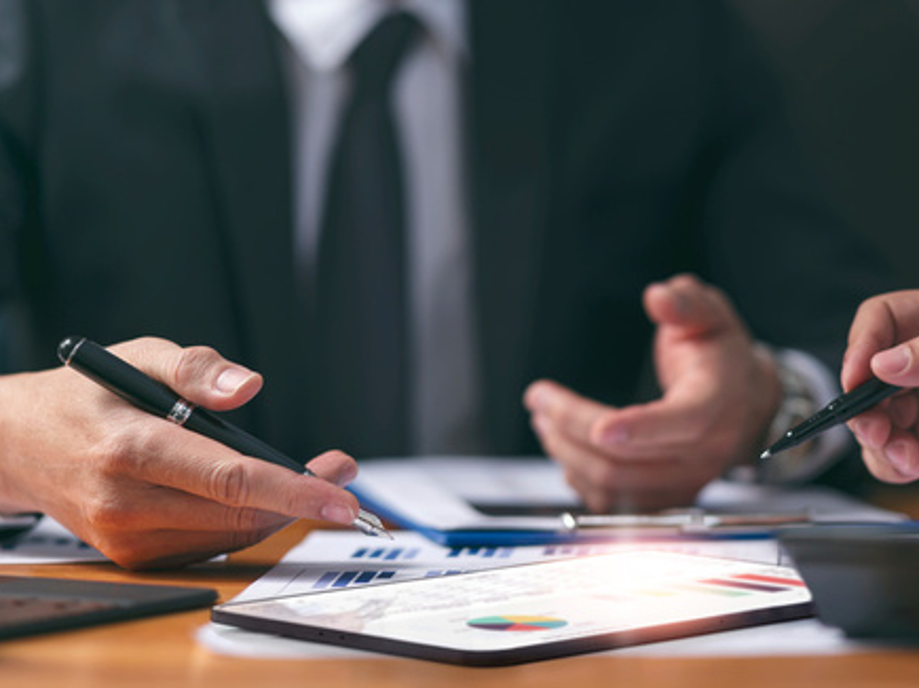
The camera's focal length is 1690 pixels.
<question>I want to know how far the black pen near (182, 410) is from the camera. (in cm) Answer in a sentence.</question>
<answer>The black pen near (182, 410) has a depth from the camera of 55.8 cm.</answer>
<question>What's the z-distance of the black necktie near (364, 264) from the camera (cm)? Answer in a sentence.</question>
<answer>The depth of the black necktie near (364, 264) is 95.2 cm.</answer>
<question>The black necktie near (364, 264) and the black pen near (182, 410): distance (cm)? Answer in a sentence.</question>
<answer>A straight line from the black necktie near (364, 264) to the black pen near (182, 410) would be 40.2 cm long.</answer>
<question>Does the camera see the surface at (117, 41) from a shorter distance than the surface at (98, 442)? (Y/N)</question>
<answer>N</answer>
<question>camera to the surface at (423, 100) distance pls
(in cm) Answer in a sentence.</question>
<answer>The estimated depth of the surface at (423, 100) from the camera is 99.5 cm.</answer>
